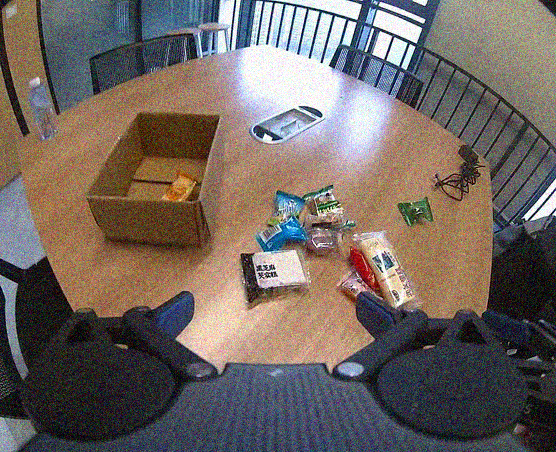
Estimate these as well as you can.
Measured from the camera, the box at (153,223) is 289 millimetres away.
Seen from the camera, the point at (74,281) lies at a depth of 280 millimetres.
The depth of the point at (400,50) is 1247 millimetres.
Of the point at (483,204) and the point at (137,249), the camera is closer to the point at (137,249).
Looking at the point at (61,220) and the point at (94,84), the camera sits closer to the point at (61,220).
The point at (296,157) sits 502 millimetres from the camera.
